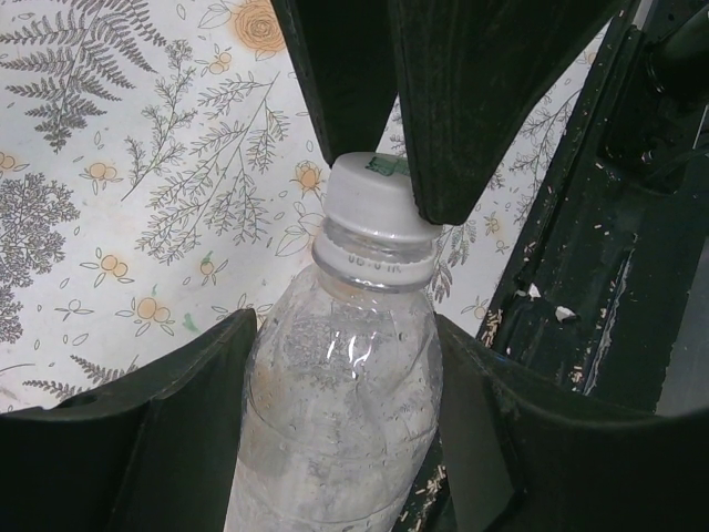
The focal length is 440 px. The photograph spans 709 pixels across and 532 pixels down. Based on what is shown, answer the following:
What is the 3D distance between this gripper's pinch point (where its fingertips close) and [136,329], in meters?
0.17

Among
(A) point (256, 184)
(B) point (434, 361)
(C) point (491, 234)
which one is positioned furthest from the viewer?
(C) point (491, 234)

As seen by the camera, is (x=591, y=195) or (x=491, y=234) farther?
(x=591, y=195)

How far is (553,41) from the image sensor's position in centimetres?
7.3

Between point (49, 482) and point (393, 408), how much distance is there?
0.251 feet

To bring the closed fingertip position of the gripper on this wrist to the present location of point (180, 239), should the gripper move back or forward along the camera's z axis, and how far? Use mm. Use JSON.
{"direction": "forward", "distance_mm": 126}

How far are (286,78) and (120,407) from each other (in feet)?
0.93

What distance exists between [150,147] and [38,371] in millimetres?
151

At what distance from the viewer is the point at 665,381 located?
1.022 ft

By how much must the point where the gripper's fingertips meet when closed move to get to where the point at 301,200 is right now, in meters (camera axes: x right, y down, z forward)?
(-0.028, -0.065, 0.143)

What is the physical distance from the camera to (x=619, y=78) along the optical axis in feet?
1.16

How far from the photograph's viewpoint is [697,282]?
0.33m

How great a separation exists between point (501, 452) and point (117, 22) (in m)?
0.35

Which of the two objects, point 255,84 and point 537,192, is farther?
point 537,192

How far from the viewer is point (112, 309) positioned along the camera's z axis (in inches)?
10.28

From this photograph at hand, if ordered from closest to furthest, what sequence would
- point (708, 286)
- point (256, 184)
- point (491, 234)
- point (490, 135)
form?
1. point (490, 135)
2. point (256, 184)
3. point (491, 234)
4. point (708, 286)

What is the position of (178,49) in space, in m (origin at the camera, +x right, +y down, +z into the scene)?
(-0.115, -0.152, 0.297)

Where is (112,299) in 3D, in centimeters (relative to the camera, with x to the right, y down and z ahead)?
(-14.2, 1.8, 26.2)

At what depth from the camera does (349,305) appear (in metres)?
0.11

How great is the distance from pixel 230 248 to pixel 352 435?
194mm

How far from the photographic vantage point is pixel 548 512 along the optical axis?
0.07 meters

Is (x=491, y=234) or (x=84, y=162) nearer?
(x=84, y=162)

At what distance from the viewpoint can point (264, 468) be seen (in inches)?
4.67

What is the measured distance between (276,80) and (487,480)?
29.0cm

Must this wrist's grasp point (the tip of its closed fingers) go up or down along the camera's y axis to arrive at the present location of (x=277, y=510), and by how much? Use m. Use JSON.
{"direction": "down", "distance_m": 0.049}

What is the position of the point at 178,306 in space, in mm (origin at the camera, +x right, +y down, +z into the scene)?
(-103, 22, 268)

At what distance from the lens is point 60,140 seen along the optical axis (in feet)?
0.90
